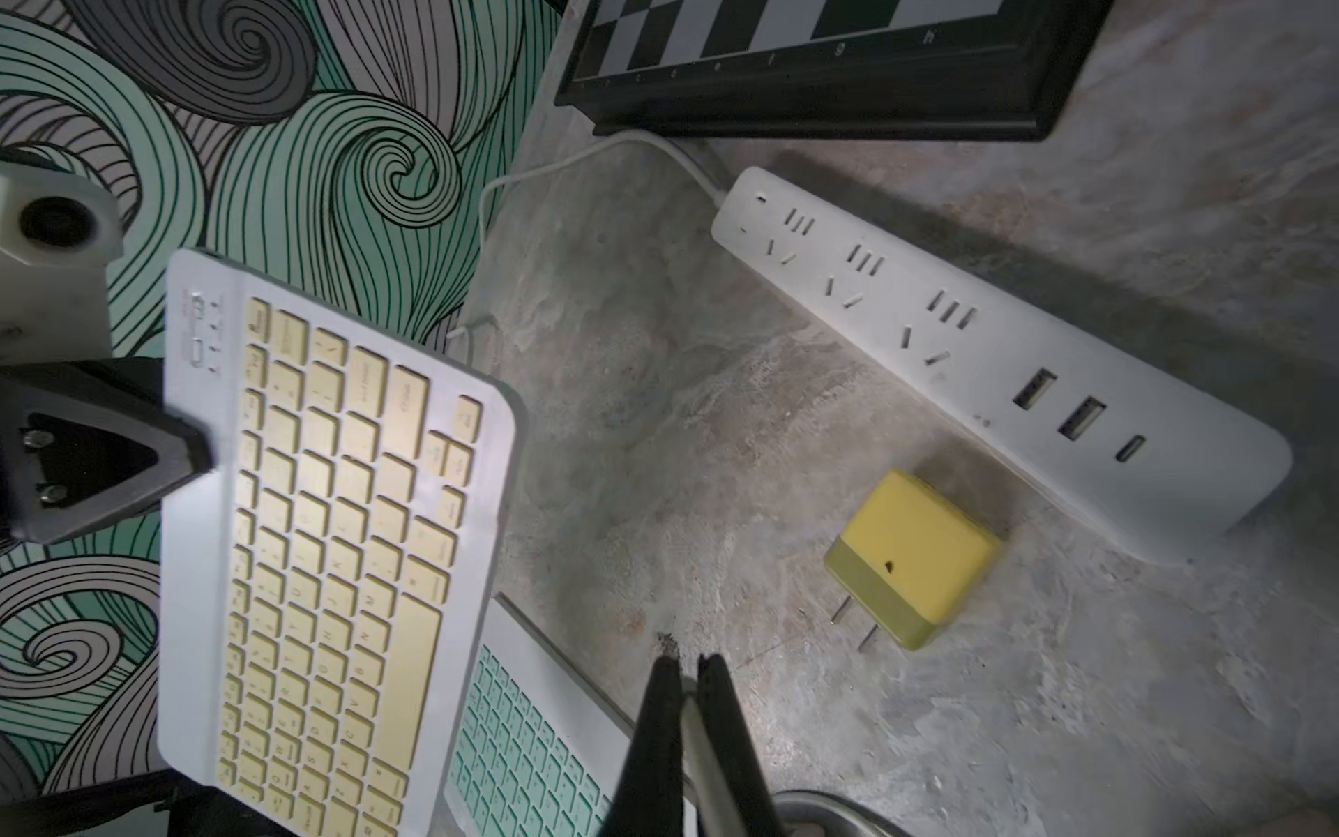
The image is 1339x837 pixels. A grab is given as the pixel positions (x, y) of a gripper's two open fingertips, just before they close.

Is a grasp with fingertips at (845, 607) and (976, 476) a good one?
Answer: Yes

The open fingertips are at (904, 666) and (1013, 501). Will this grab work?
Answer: Yes

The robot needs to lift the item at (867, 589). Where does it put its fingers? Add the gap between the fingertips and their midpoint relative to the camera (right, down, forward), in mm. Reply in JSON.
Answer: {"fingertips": [[854, 497], [1000, 631]], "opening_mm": 62, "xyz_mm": [87, 49, 174]}

